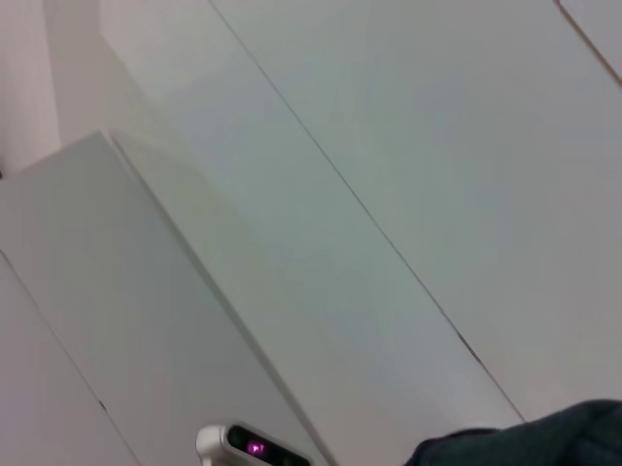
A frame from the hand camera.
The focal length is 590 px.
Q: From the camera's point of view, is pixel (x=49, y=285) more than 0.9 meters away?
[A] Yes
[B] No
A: A
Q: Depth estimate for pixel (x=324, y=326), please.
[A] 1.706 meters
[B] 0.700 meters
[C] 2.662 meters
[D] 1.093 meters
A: D
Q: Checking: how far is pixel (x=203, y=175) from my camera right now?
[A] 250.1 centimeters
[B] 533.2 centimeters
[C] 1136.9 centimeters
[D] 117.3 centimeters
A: D
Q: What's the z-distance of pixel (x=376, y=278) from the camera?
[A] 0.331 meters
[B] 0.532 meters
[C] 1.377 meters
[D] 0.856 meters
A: D
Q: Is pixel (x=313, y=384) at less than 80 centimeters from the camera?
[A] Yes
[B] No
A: B
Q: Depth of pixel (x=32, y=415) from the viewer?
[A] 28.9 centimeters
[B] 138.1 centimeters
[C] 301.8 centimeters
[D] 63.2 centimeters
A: B
